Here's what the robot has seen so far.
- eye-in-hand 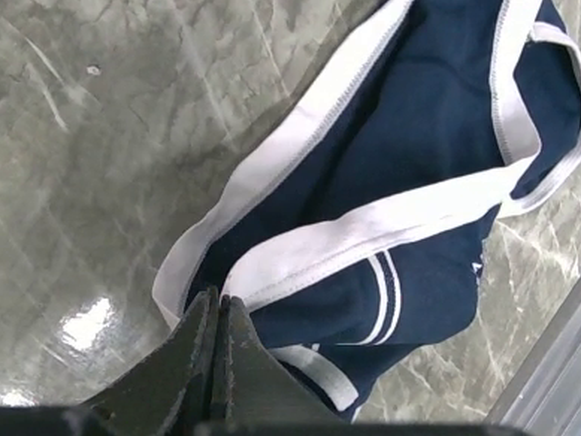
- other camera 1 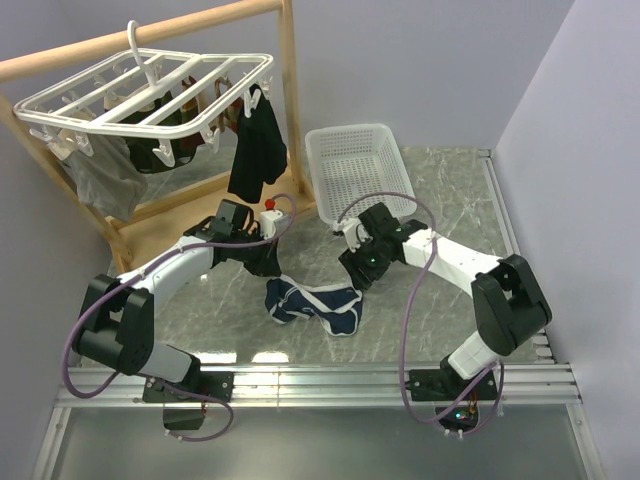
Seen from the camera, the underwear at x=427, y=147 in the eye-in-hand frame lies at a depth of 23.0 cm.
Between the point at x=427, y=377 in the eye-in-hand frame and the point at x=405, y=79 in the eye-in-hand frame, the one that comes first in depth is the point at x=405, y=79 in the eye-in-hand frame.
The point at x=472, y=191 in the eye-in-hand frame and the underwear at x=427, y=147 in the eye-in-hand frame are 3.1 cm apart.
